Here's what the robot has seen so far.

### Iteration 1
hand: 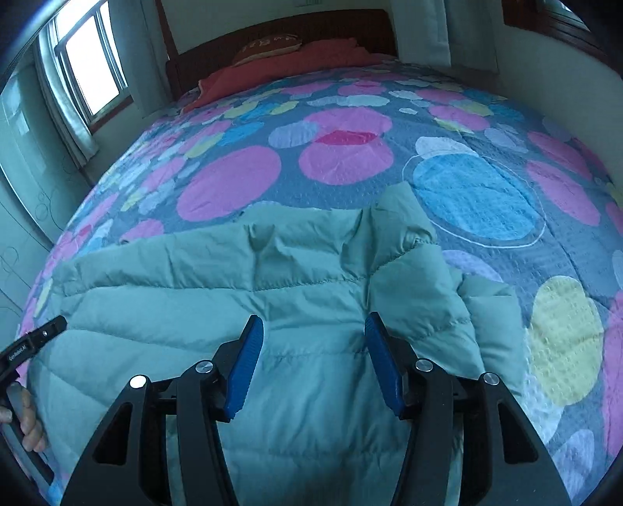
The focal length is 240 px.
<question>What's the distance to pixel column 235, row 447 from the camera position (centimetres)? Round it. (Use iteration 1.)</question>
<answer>From where the picture was taken, pixel column 235, row 447 is about 9 centimeters away.</answer>

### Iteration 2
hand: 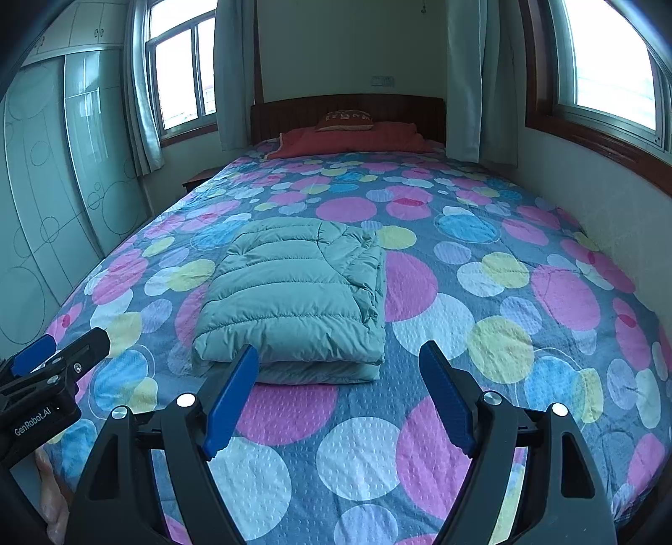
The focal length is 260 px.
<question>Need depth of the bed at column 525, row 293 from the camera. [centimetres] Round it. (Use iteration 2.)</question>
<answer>The z-distance from the camera to the bed at column 525, row 293 is 35 centimeters.</answer>
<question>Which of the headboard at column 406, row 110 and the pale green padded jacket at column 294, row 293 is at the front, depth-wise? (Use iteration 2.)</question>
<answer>Depth-wise, of the headboard at column 406, row 110 and the pale green padded jacket at column 294, row 293, the nearer is the pale green padded jacket.</answer>
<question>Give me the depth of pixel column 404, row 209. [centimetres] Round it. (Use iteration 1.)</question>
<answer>The distance between the lens and pixel column 404, row 209 is 14 centimeters.</answer>
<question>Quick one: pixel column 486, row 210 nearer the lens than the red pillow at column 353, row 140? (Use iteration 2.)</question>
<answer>Yes</answer>
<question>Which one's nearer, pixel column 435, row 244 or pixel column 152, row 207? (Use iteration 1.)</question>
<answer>For pixel column 435, row 244 versus pixel column 152, row 207, closer to the camera is pixel column 435, row 244.</answer>
